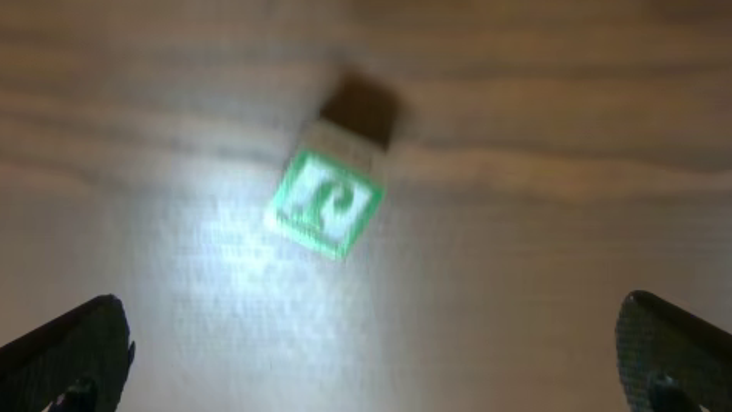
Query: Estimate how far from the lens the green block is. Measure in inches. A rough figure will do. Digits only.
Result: 6
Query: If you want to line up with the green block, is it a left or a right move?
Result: left
